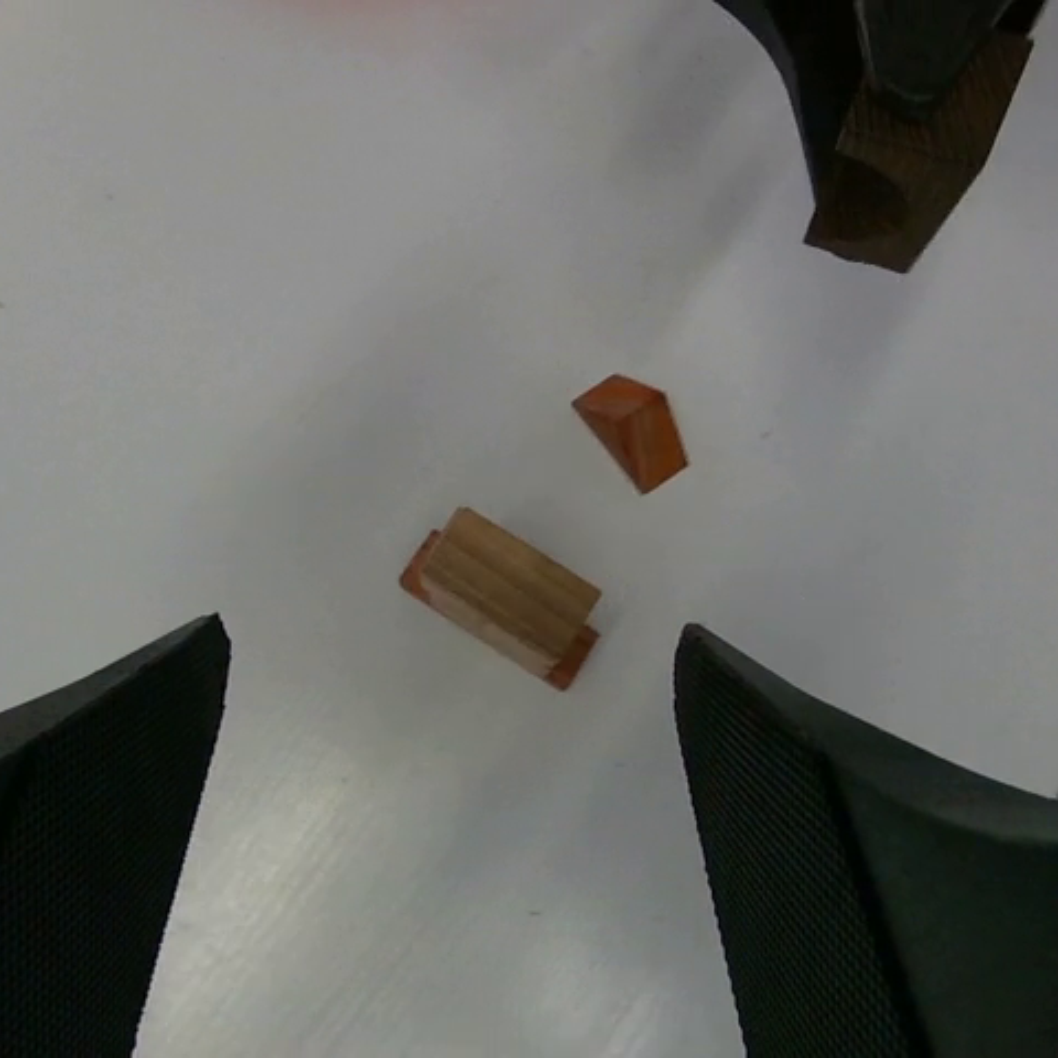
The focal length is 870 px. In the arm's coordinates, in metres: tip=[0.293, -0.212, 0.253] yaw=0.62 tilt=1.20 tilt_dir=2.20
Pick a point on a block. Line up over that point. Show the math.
Block: pixel (627, 413)
Going straight down, the gripper lands at: (468, 747)
Offset right in the image ≈ 0.071 m
Offset up in the image ≈ 0.150 m
Image right, in the arm's axes = (cos(yaw), sin(yaw)) = (cos(0.62), sin(0.62)) = (0.814, 0.581)
Image up, in the arm's axes = (-sin(yaw), cos(yaw)) = (-0.581, 0.814)
Move = offset right * image right + offset up * image up = 0.071 * (0.814, 0.581) + 0.150 * (-0.581, 0.814) = (-0.029, 0.163) m
Target = tip + move = (0.293, -0.212) + (-0.029, 0.163) = (0.264, -0.049) m
Distance to move = sqrt((-0.029)^2 + 0.163^2) = 0.166 m
Lined up before the move (within 0.02 m)? 0.166 >= 0.02, so no
